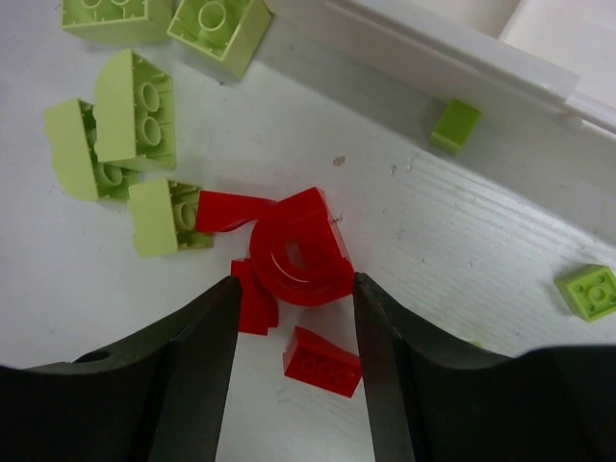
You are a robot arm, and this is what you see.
(1) Which of the two gets the smaller horizontal pixel coordinate, the small red lego at (313, 361) or the curved pale green brick at (136, 106)? Return JSON.
Solution: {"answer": "the curved pale green brick"}
(2) Turn the photo upside down with a half-turn. Is the small red lego at (313, 361) then to the left or right of the curved pale green brick at (136, 106)? Return JSON.
Solution: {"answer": "left"}
(3) If the small pale green brick at (589, 291) were moved across to the opposite side of the gripper, which way would it go in the image, right or left? Return JSON.
Solution: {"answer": "left"}
(4) If the robot shifts sideways to the camera's right, does it go away from or toward the small pale green brick at (589, 291)? Return JSON.
Solution: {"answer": "toward"}
